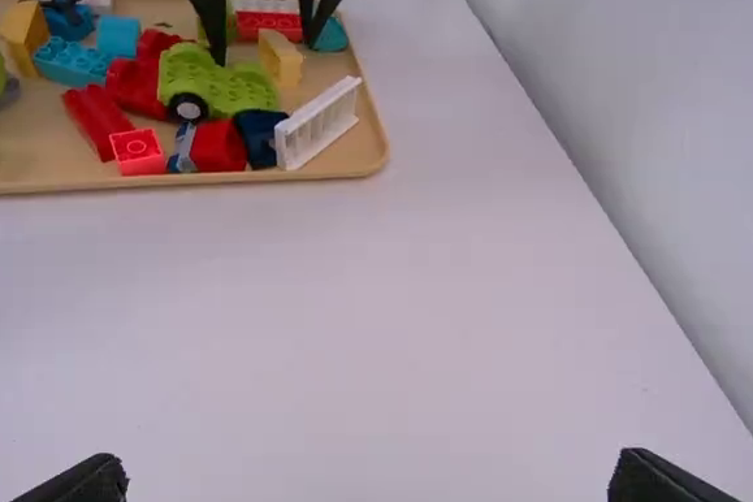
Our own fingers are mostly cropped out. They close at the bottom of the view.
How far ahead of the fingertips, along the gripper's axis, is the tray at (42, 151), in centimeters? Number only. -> 32
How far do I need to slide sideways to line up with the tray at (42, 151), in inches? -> 10 left
